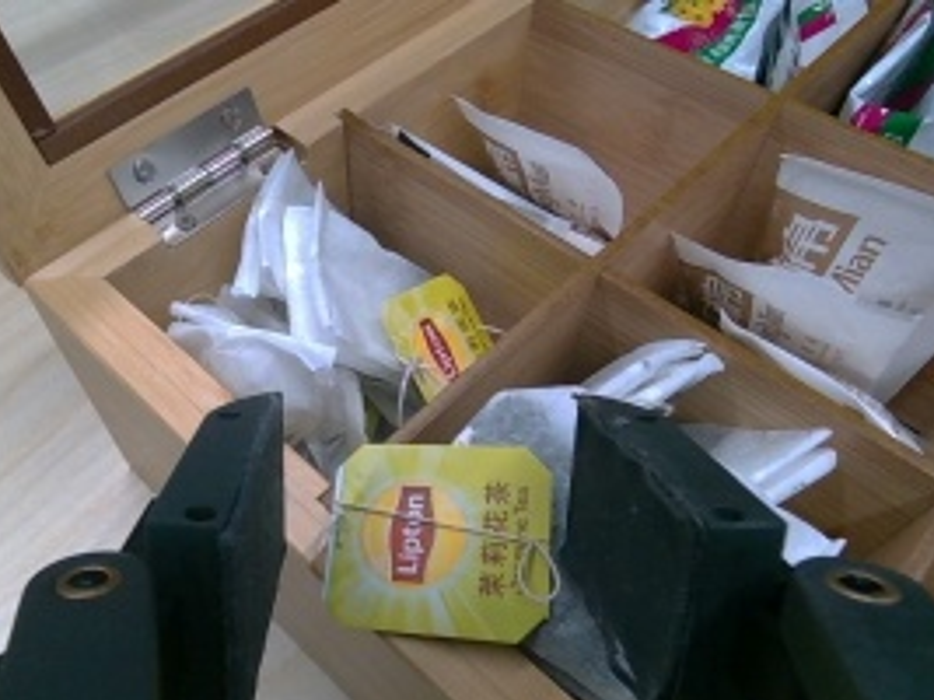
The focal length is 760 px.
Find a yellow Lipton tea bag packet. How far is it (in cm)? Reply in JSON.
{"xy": [442, 568], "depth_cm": 10.9}
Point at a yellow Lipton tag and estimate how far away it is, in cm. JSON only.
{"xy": [432, 320], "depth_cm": 15.8}
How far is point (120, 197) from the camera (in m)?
0.161
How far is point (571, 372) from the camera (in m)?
0.157
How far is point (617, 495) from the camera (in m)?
0.085
